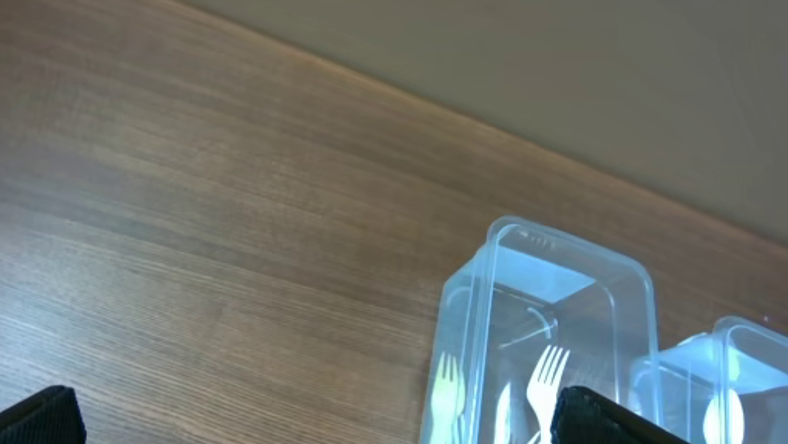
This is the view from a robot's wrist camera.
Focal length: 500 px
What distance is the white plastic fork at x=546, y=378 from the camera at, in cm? It's roughly 42.3 centimeters from the lens.
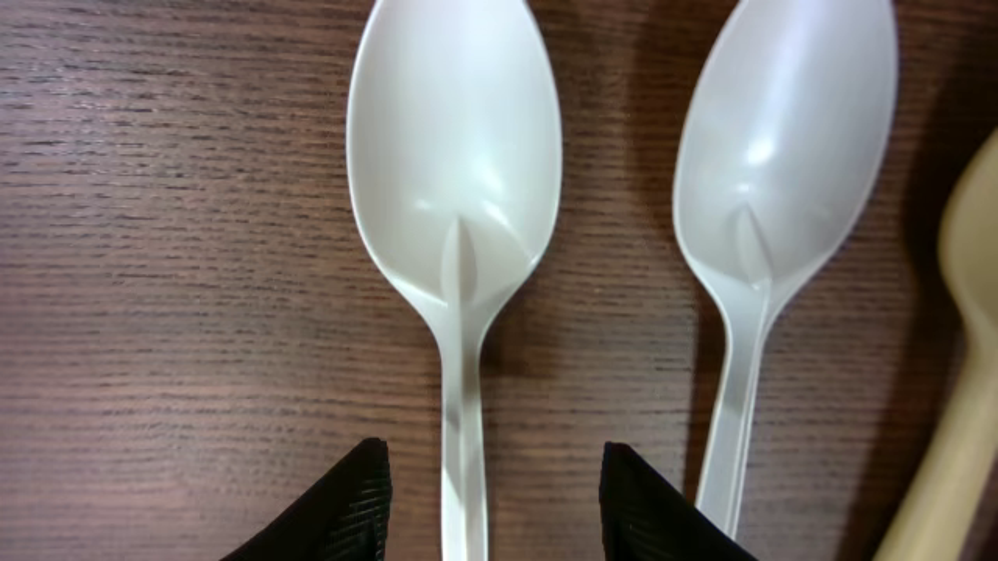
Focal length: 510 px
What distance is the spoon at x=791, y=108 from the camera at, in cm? It's roughly 8.6 centimeters from the lens.
